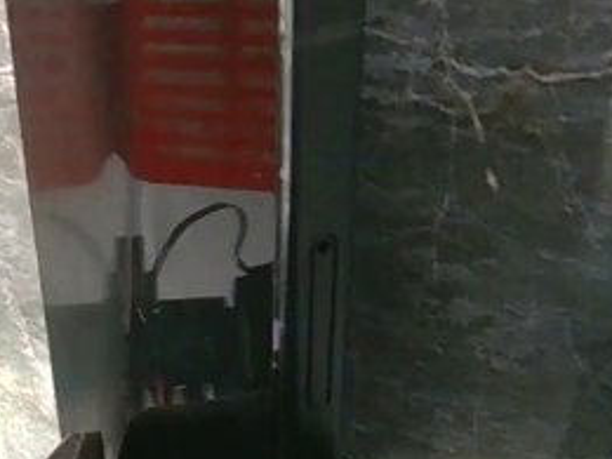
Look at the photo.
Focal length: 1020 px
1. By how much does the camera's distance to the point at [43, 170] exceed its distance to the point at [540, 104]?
The point at [43, 170] sits 0.028 m further back.
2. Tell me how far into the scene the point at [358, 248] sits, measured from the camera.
It's 0.129 m away.
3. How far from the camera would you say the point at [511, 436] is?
Depth: 0.129 m.
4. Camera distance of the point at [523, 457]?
Close to 0.130 m.
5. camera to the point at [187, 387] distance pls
Roughly 0.130 m.
